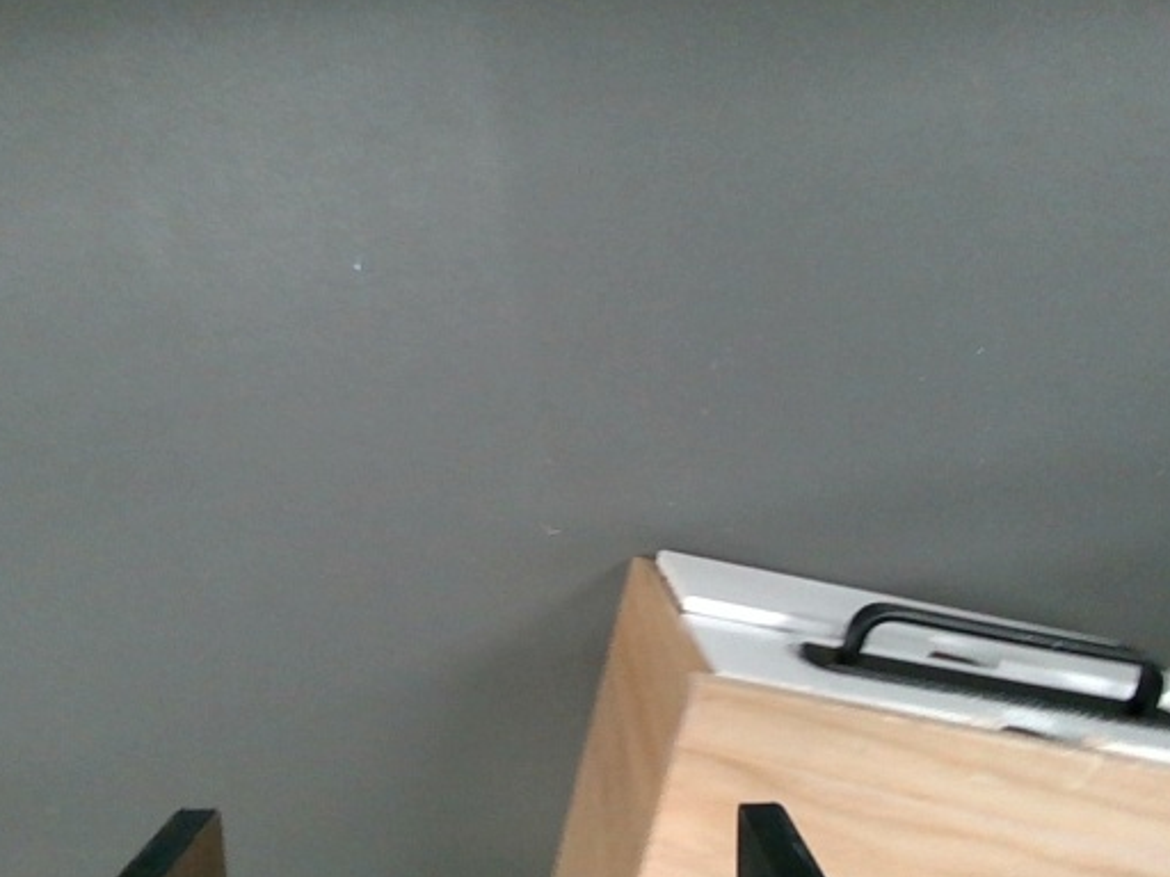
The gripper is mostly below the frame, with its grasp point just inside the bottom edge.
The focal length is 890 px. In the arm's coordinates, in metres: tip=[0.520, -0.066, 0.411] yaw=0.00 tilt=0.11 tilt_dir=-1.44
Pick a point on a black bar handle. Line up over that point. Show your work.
Black bar handle: pixel (1143, 704)
Where the gripper would land: (514, 498)
Gap right in the image ≈ 0.327 m
Gap up in the image ≈ -0.092 m
Image right, in the arm's axes = (cos(yaw), sin(yaw)) = (cos(0.00), sin(0.00)) = (1.000, 0.000)
Image up, in the arm's axes = (-sin(yaw), cos(yaw)) = (0.000, 1.000)
Move = gap right · image right + gap up · image up = 0.327 · (1.000, 0.000) + (-0.092) · (0.000, 1.000) = (0.327, -0.092) m
New position = tip + move = (0.520, -0.066) + (0.327, -0.092) = (0.847, -0.158) m
Distance to move = √(0.327² + (-0.092)²) = 0.340 m
Lined up before the move (within 0.02 m)? 0.340 ≥ 0.02, so no
